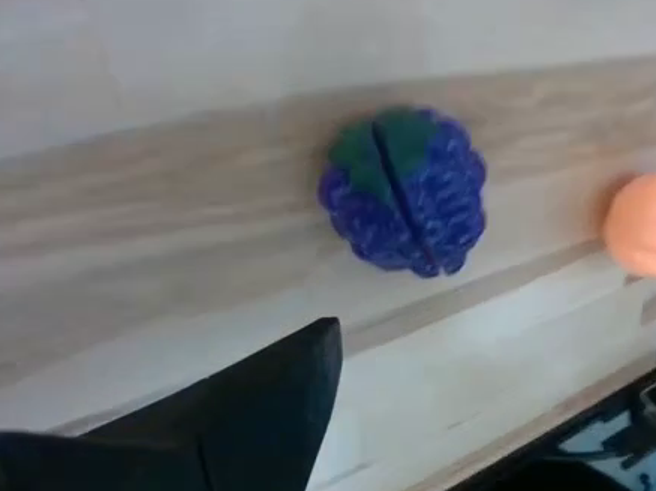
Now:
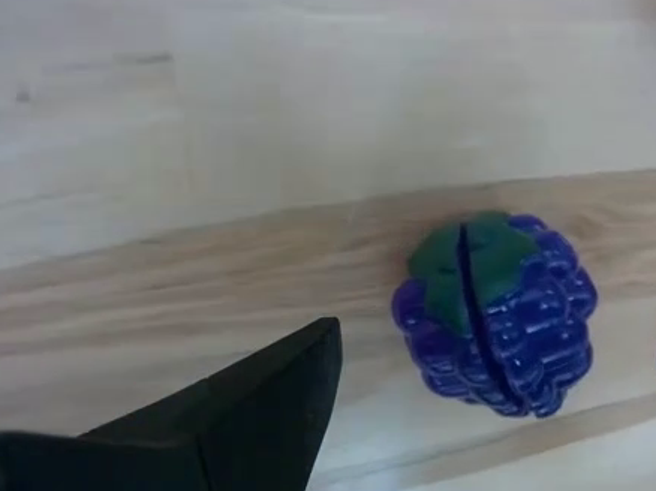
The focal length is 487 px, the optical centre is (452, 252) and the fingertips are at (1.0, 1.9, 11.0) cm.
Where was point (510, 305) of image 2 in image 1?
[422, 178]
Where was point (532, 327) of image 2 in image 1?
[440, 194]
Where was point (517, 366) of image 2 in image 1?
[430, 227]
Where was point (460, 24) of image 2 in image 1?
out of view
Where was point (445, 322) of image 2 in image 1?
[370, 196]
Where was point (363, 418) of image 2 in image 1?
[303, 297]
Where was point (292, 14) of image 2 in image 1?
out of view
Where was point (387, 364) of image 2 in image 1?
[319, 248]
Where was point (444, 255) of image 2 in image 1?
[361, 144]
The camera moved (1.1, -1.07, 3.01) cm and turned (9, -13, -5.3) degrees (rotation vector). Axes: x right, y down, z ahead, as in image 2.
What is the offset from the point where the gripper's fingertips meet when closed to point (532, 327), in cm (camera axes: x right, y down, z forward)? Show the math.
Match in image 1: (440, 194)
Lens distortion: small
Corrected for the turn = (440, 194) rotated by (-9, 13, 5.3) degrees = (554, 275)
Shift in y = 275 - 327 = -52 px
Pixels from centre = 275 - 252 = 23 px
Depth = (focal length * move down - pixels from centre * move ahead) / shift = (487 * (-1.07) - 23 * 3.01) / (-52) = (-521.09 - 69.23) / (-52) = -590.32 / (-52) = 11.4 cm
Right of the camera = (x - centre x) * depth / focal length = (532 - 452) * 11.4 / 487 = 1.9 cm
Down from the camera = (y - centre y) * depth / focal length = (327 - 252) * 11.4 / 487 = 1.8 cm
From the fingertips = (right, down, depth) - fingertips = (1.9, 1.8, 11.4) - (1.0, 1.9, 11.0) = (0.9, -0.1, 0.4) cm
Between the fingers? yes
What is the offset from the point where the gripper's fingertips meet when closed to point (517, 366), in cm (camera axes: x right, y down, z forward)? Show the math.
Match in image 1: (430, 227)
Lens distortion: small
Corrected for the turn = (430, 227) rotated by (-9, 13, 5.3) degrees = (541, 307)
Shift in y = 307 - 366 = -59 px
Pixels from centre = 307 - 252 = 55 px
Depth = (focal length * move down - pixels from centre * move ahead) / shift = (487 * (-1.07) - 55 * 3.01) / (-59) = (-521.09 - 165.55) / (-59) = -686.64 / (-59) = 11.6 cm
Right of the camera = (x - centre x) * depth / focal length = (517 - 452) * 11.6 / 487 = 1.5 cm
Down from the camera = (y - centre y) * depth / focal length = (366 - 252) * 11.6 / 487 = 2.7 cm
From the fingertips = (right, down, depth) - fingertips = (1.5, 2.7, 11.6) - (1.0, 1.9, 11.0) = (0.5, 0.8, 0.6) cm
Between the fingers? yes
